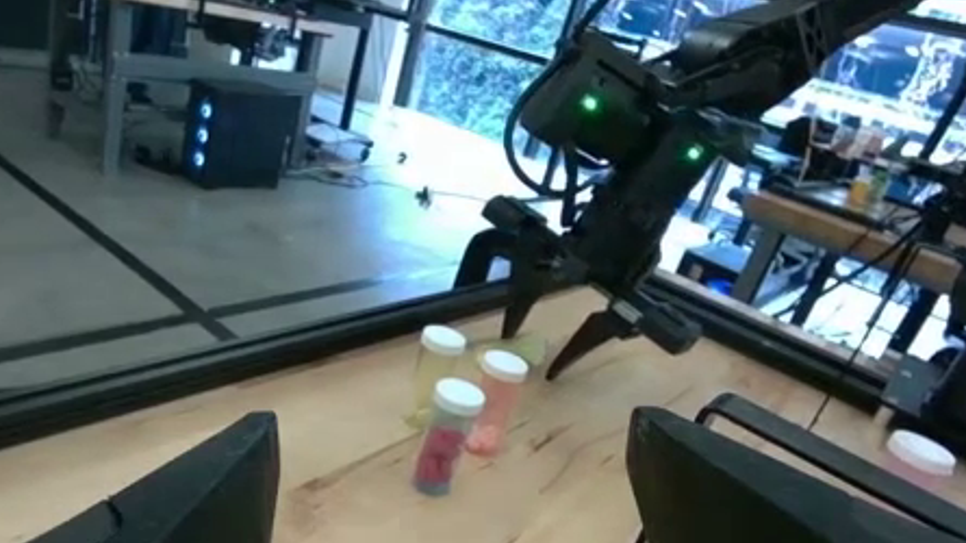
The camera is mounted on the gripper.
to reach the small medicine bottle at pixel (456, 400) do the jaws go right? Answer in JSON.
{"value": true}

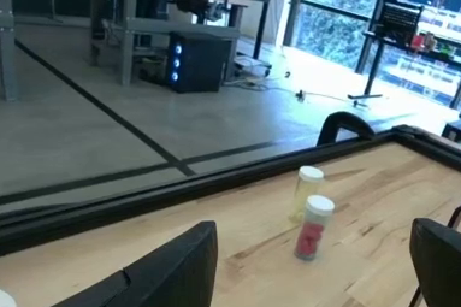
to reach the bottle at pixel (320, 207) do the jaws go right? Answer in JSON.
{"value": true}

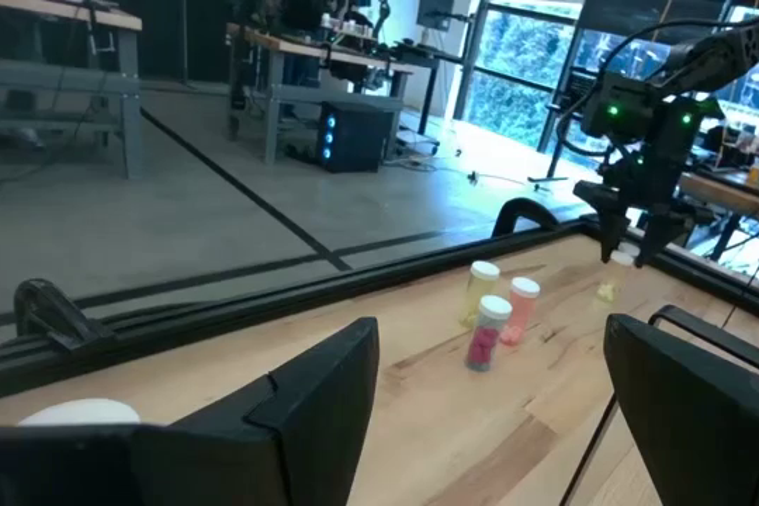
to reach the pink bottle at pixel (524, 288) do the jaws go right? Answer in JSON.
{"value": true}

